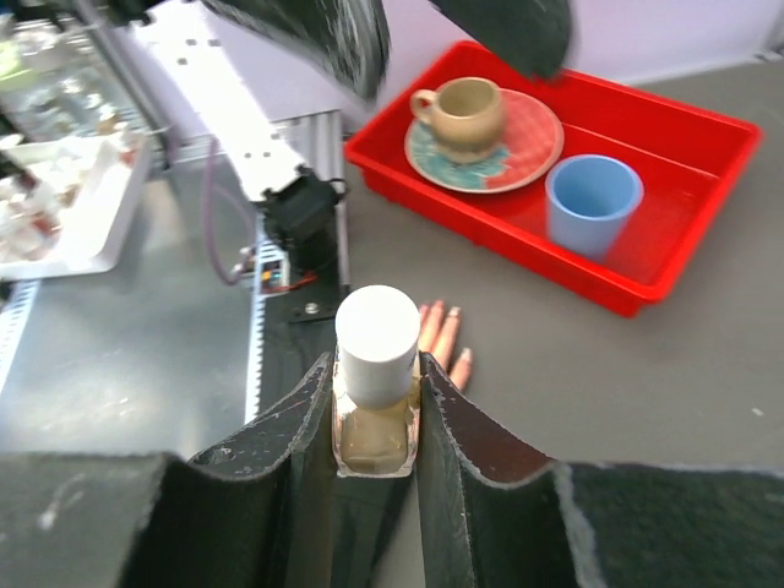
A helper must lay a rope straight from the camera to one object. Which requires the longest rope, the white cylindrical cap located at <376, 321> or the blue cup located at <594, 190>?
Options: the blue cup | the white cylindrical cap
the blue cup
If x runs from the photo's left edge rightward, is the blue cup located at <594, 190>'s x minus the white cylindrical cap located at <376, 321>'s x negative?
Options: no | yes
no
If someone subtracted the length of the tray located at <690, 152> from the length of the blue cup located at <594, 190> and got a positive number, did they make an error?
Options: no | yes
yes
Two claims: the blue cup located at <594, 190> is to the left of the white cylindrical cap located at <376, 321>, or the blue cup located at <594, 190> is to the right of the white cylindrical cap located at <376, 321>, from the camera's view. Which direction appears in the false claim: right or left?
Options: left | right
left
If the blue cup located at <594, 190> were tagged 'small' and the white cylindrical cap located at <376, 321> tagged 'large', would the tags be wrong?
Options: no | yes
yes
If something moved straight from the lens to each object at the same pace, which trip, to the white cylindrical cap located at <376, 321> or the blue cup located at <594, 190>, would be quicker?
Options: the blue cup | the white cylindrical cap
the white cylindrical cap
